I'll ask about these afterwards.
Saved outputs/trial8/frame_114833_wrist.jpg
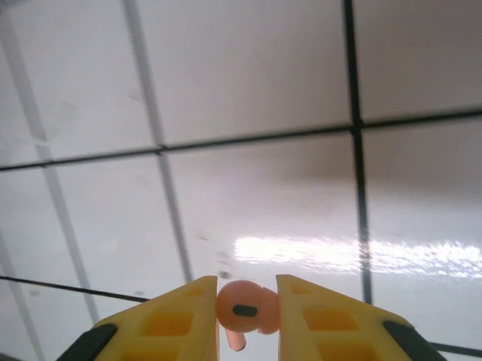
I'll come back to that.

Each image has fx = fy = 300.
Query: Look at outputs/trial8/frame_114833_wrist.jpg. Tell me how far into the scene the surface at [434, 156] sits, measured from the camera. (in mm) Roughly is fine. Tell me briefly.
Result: It's roughly 112 mm from the lens.
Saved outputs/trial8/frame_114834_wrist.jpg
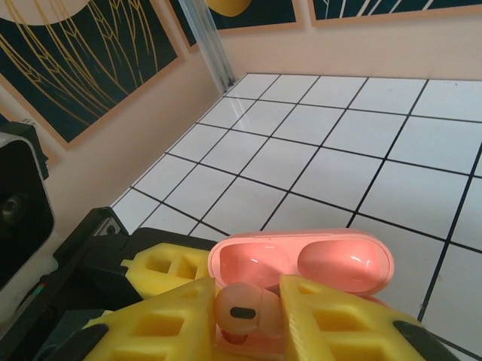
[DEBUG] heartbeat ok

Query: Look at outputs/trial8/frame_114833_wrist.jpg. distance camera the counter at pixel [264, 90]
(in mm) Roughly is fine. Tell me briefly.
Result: The counter at pixel [264, 90] sits about 131 mm away.
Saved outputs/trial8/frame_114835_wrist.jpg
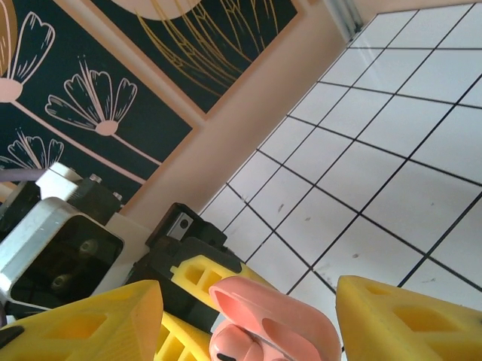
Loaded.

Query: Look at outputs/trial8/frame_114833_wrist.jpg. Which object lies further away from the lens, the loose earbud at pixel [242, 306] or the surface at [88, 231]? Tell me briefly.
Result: Probably the surface at [88, 231].
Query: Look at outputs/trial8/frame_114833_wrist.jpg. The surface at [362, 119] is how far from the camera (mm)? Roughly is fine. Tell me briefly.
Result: Close to 118 mm.
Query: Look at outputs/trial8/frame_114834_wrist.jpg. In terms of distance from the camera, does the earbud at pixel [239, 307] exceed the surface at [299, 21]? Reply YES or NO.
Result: NO.
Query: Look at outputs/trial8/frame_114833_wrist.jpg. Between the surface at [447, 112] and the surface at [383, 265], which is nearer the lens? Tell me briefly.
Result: The surface at [447, 112], by the look of it.
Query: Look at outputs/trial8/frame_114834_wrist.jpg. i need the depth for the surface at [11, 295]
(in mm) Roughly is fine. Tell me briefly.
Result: 104 mm, roughly.
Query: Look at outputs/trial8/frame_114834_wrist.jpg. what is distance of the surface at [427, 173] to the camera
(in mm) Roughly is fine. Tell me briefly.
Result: The camera is 375 mm from the surface at [427, 173].
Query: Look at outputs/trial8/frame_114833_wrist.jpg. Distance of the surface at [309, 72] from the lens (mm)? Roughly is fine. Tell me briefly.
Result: About 121 mm.
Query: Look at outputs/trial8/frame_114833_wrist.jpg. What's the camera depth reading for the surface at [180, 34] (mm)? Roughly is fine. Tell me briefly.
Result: Maybe 139 mm.
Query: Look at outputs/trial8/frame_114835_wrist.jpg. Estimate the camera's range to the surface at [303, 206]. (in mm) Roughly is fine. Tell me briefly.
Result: It's 479 mm away.
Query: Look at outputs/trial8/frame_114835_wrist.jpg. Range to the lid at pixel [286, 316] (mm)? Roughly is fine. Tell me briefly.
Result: About 98 mm.
